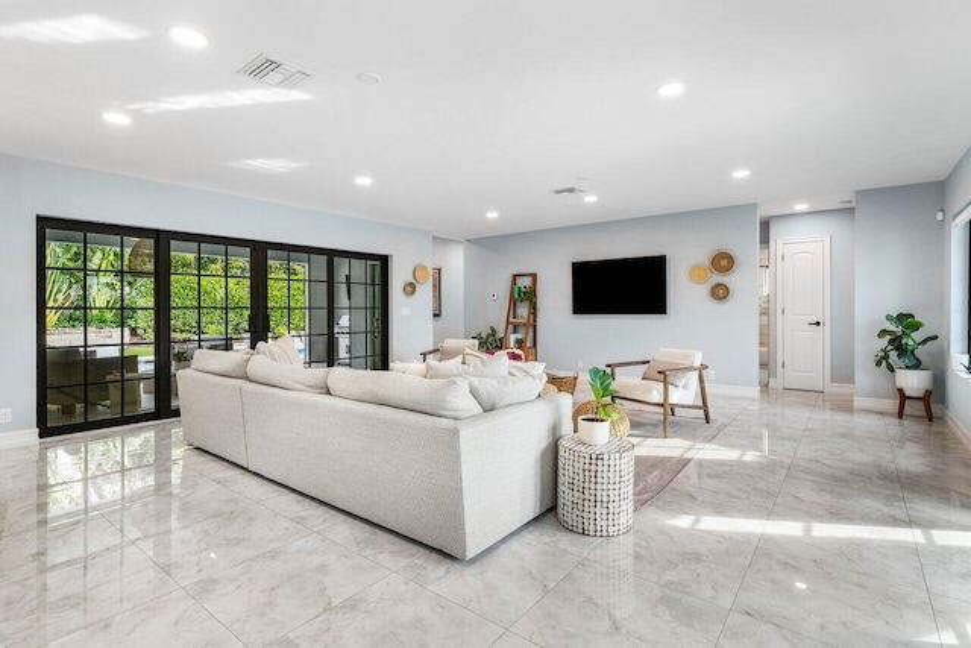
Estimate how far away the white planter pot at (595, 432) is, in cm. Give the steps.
Endpoints: (576, 431), (610, 431)
Physical span ≈ 17.6 cm
Apparent span = 610 - 576 = 34 px
Focal length ≈ 490 px
Depth = focal length × physical span / apparent span = 490 × 17.6 / 34 = 253.6 cm
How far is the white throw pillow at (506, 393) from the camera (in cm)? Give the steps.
Endpoints: (469, 388), (544, 386)
Physical span ≈ 38.9 cm
Apparent span = √((544 - 469)² + (388 - 386)²) = 75 px
Depth = focal length × physical span / apparent span = 490 × 38.9 / 75 = 254.1 cm
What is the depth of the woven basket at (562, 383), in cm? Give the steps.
Endpoints: (546, 383), (576, 385)
Physical span ≈ 30.3 cm
Apparent span = √((576 - 546)² + (385 - 383)²) = 30 px
Depth = focal length × physical span / apparent span = 490 × 30.3 / 30 = 494.9 cm
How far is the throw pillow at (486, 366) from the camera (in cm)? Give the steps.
Endpoints: (466, 366), (508, 364)
Physical span ≈ 24.3 cm
Apparent span = √((508 - 466)² + (366 - 364)²) = 42 px
Depth = focal length × physical span / apparent span = 490 × 24.3 / 42 = 283.5 cm
